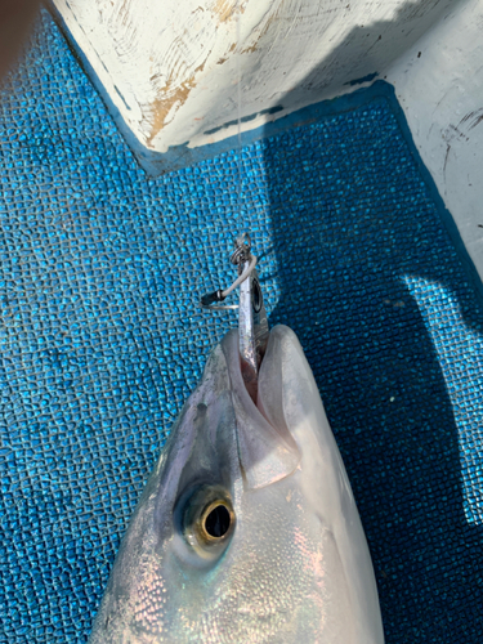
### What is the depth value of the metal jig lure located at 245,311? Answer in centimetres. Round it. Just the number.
24

